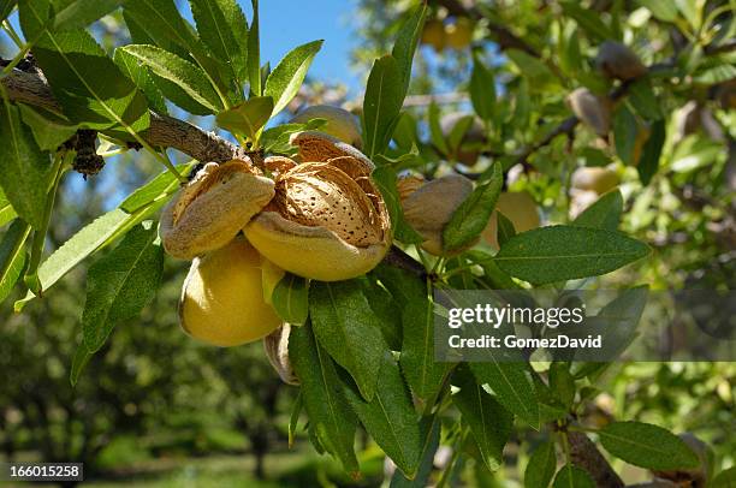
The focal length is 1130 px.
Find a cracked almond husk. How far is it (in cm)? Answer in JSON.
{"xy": [324, 215], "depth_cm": 31.5}
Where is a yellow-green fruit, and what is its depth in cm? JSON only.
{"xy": [226, 297], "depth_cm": 32.5}
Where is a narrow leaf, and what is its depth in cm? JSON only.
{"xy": [567, 254], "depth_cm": 34.5}
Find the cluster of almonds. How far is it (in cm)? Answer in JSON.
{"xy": [273, 232], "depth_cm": 30.5}
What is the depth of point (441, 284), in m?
0.362
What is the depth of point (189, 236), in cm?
30.5
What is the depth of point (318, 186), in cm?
32.0
